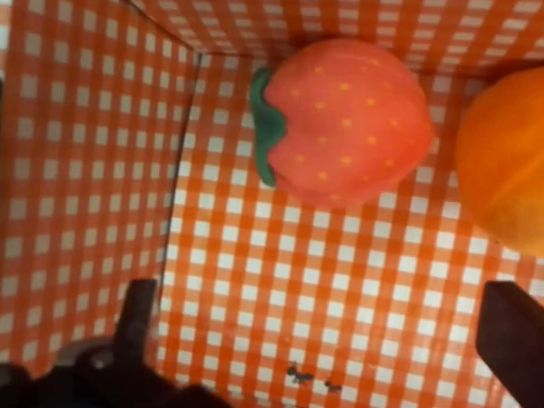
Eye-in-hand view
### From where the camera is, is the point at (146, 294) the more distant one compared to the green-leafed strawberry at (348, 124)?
No.

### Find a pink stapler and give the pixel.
Not found.

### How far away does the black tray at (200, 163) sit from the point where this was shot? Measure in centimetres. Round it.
Black tray not found.

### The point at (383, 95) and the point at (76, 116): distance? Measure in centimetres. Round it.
9

